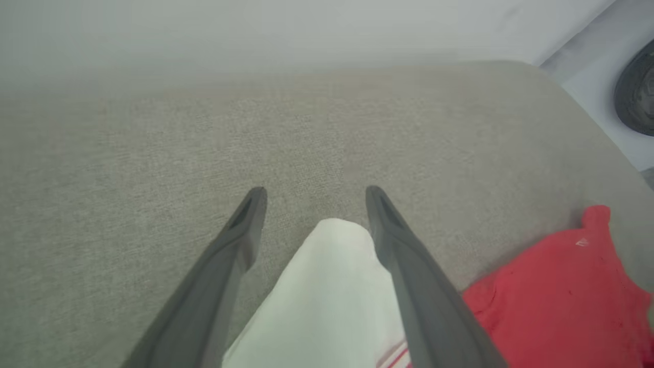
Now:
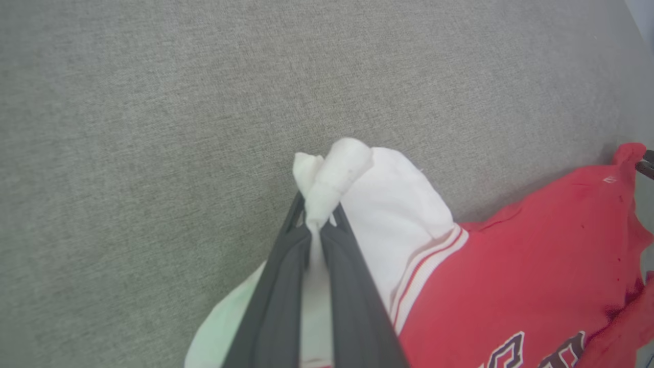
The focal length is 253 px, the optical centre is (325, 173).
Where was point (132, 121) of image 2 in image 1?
[139, 225]
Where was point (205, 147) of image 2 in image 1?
[198, 244]
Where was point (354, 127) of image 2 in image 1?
[328, 217]
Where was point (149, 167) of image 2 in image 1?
[148, 264]
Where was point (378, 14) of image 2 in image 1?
[344, 126]
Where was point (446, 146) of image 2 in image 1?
[413, 227]
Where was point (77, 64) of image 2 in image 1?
[102, 182]
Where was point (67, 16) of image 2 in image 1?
[99, 146]
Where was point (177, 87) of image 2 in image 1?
[179, 195]
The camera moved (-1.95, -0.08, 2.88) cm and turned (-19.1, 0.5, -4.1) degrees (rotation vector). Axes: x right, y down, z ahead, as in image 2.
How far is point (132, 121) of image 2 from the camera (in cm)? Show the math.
Match in image 1: (139, 225)
Lens distortion: small
Without the rotation = (139, 225) rotated by (19.1, -0.5, 4.1) degrees = (136, 126)
Disparity in y = 126 − 121 = 5 px, too small to triangulate
Depth by eye ≈ 13.6 cm
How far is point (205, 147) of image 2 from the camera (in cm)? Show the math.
Match in image 1: (198, 244)
Lens distortion: small
Without the rotation = (198, 244) rotated by (19.1, -0.5, 4.1) degrees = (197, 149)
Disparity in x = 197 − 205 = -8 px, too small to triangulate
Depth by eye ≈ 14.3 cm
